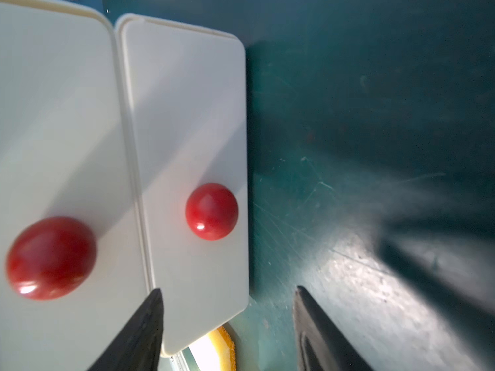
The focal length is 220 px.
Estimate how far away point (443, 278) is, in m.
0.07
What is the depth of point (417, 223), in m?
0.08
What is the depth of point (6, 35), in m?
0.08
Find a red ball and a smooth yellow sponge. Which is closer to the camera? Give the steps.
Red ball: at (52, 253), depth ≈ 8.6 cm
Smooth yellow sponge: at (212, 351), depth ≈ 22.0 cm
Depths: 8.6 < 22.0
Answer: red ball
